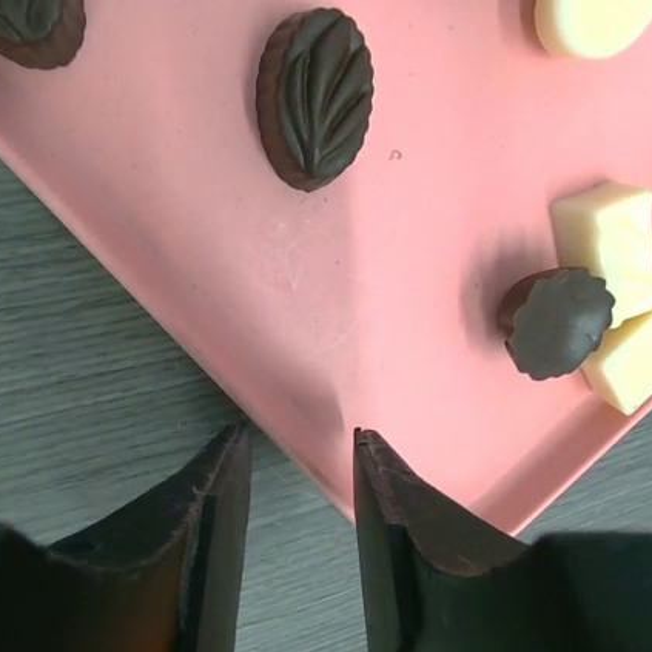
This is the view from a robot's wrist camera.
Prompt: Measure the gap from the fingertips to the dark ridged chocolate @ x=37, y=34. [cm]
Response: About 10.0 centimeters.

Prompt: Q: how far are the fingertips from the pink tray @ x=335, y=307? [cm]
Response: About 3.5 centimeters.

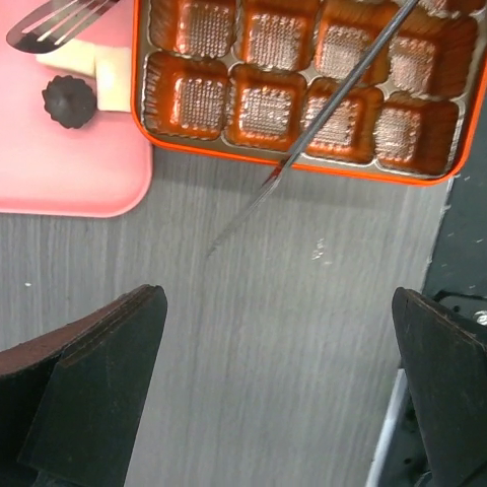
Prompt: Measure the gap from the fingertips to the pink tray @ x=39, y=166. [cm]
Response: About 20.7 centimeters.

